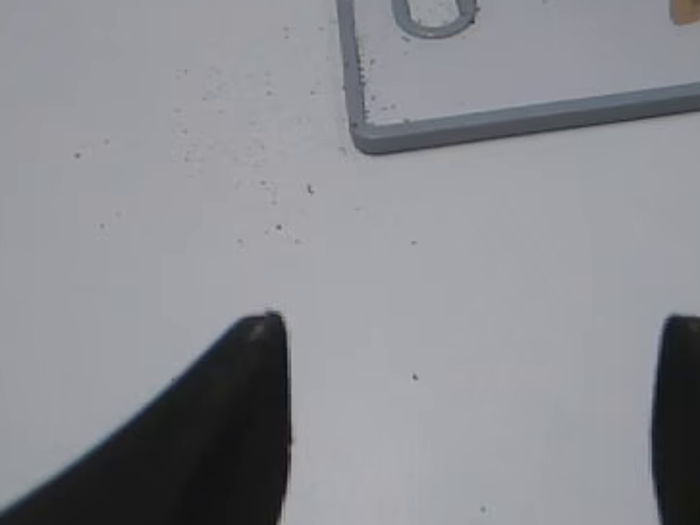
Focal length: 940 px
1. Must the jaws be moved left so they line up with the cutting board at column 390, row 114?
Yep
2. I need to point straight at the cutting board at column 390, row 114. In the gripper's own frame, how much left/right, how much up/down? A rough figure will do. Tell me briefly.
Shift 3 cm to the left and 7 cm down.
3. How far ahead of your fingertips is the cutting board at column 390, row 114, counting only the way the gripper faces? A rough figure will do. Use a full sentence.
The approach-axis offset between the TCP and the cutting board at column 390, row 114 is 31 cm.
